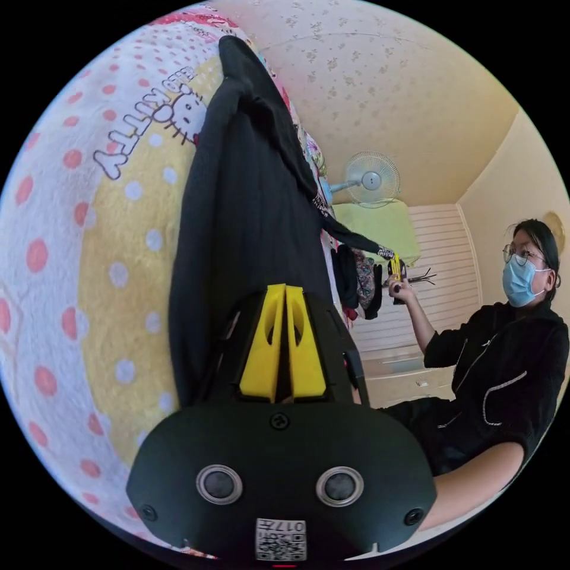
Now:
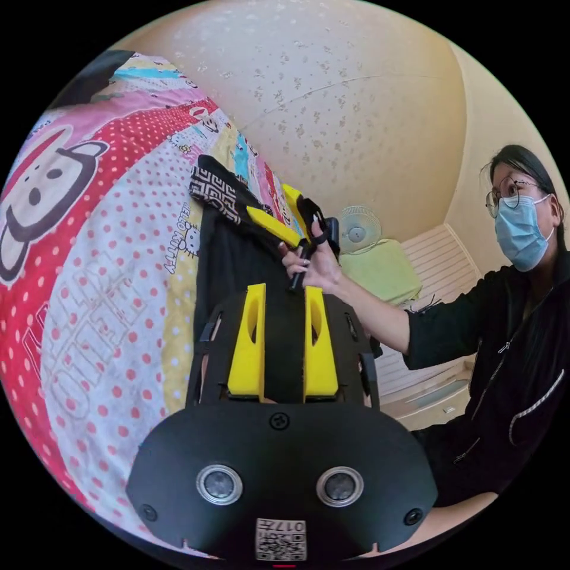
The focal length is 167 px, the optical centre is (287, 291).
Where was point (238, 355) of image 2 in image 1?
moved
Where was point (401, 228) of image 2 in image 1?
[412, 193]
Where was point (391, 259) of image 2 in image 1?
[396, 221]
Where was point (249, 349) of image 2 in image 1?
moved
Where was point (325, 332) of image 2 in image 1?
moved
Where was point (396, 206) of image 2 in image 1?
[415, 169]
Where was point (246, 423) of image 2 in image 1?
on the gripper
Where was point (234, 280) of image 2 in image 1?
[264, 209]
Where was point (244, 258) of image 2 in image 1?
[274, 177]
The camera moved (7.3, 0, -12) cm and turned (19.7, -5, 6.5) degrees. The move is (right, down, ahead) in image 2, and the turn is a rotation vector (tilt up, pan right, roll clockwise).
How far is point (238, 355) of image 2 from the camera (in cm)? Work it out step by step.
Match in image 1: it moved, so can't triangulate
Depth by eye ≈ 7.4 cm
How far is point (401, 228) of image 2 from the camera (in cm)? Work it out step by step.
Match in image 1: (412, 193)
Lens distortion: too large to triangulate
Depth by eye ≈ 204.7 cm
